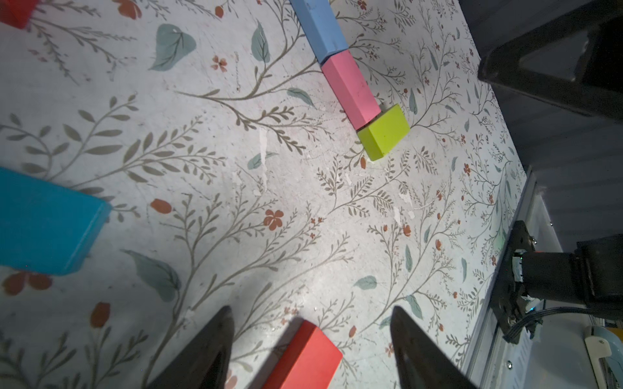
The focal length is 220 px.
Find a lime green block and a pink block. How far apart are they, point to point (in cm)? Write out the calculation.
Lime green block: pixel (384, 133), depth ≈ 20.3 cm
Pink block: pixel (345, 77), depth ≈ 18.7 cm
Difference in the image plane ≈ 5.6 cm
Depth difference = 20.3 − 18.7 = 1.6 cm
Distance = √(difference in the image plane² + depth difference²) = √(5.6² + 1.6²) = 5.8 cm
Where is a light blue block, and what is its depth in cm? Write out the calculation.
Location: (314, 14)
Edge pixels: (304, 32), (335, 18)
Size in pixels = √((335 − 304)² + (32 − 18)²) = 34 px
Real size ≈ 3.0 cm
Distance from the camera = focal length × real size ÷ size in pixels = 220 × 3.0 ÷ 34 = 19.4 cm
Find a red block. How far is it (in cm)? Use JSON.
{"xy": [306, 368], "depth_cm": 12.5}
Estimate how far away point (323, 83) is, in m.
0.194
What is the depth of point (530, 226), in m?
0.437
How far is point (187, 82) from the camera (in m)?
0.131
